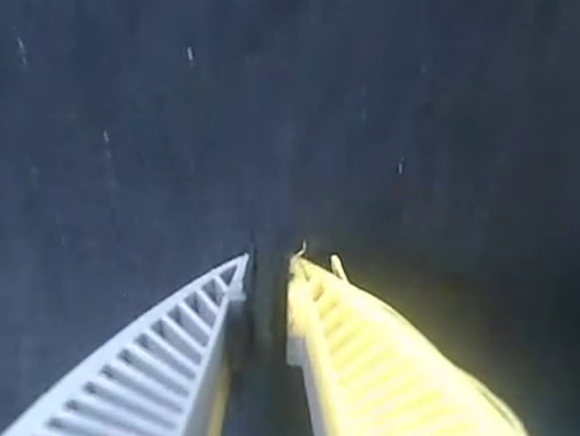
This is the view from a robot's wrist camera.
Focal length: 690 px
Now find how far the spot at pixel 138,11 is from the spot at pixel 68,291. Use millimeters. Looks like 60 mm.
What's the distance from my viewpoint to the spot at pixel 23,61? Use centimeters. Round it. Estimated at 15 cm.
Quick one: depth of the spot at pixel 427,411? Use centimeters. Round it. Depth: 9 cm.
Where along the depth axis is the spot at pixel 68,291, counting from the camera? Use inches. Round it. The depth is 6 in.
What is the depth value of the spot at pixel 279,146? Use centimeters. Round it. About 14 cm from the camera.
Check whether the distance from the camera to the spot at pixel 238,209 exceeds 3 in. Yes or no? yes
